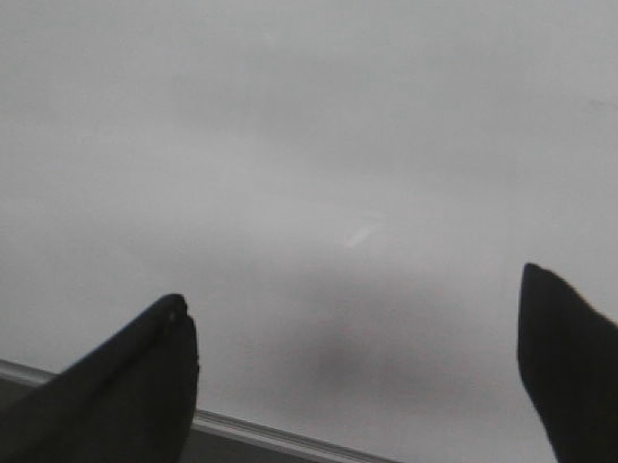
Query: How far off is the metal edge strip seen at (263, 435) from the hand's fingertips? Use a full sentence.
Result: The separation between the fingertips and the metal edge strip seen at (263, 435) measures 10.9 inches.
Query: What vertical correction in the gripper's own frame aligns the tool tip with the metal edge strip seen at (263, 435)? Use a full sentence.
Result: In the tool frame, the vertical correction needed to align with the metal edge strip seen at (263, 435) is 8.1 inches down.
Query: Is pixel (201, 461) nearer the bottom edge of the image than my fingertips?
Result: Yes.
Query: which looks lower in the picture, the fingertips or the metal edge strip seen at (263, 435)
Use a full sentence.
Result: The metal edge strip seen at (263, 435) is lower in the picture.
